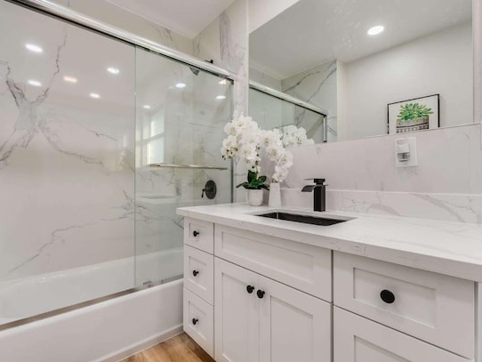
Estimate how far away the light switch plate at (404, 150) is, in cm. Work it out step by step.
Opposite edges: (406, 137), (406, 166)
Real size ≈ 12.1 cm
Size in pixels = 166 - 137 = 29 px
Focal length ≈ 240 px
Distance = focal length · real size / size in pixels = 240 · 12.1 / 29 = 100.1 cm
